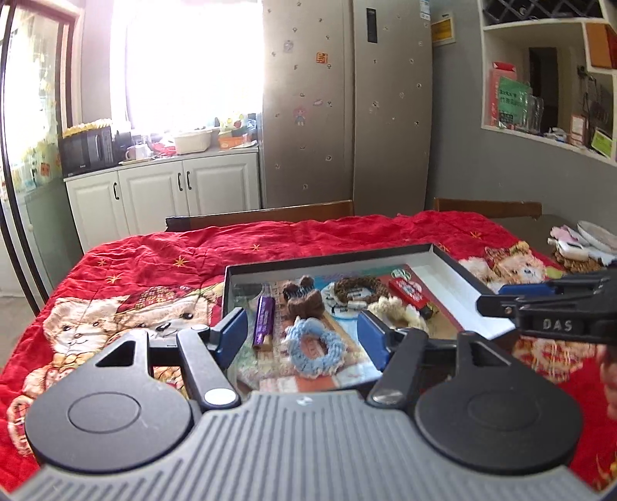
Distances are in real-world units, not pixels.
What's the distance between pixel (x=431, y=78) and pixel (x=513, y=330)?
About 59.6 inches.
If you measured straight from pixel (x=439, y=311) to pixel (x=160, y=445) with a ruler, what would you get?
About 14.0 inches.
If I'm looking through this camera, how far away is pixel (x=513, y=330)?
About 9.4 inches.
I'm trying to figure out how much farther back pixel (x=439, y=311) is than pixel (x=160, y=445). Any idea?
About 11.5 inches.
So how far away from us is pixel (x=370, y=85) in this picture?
About 48.8 inches.
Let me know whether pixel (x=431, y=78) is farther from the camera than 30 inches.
Yes.
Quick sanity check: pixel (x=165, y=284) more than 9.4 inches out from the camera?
Yes.
